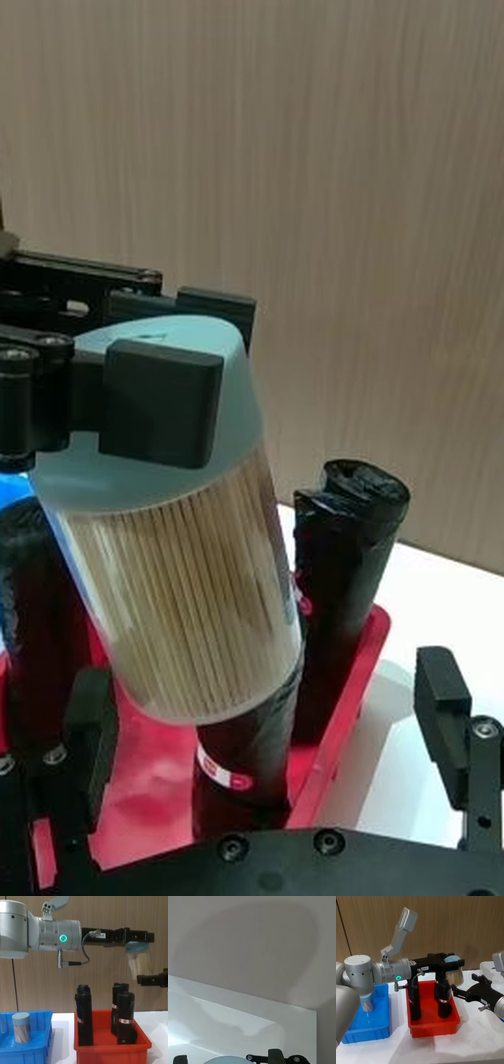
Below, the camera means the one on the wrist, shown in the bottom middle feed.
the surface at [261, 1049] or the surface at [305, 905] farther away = surface at [305, 905]
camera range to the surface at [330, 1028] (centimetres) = 83.4
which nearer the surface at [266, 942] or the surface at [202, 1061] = surface at [202, 1061]
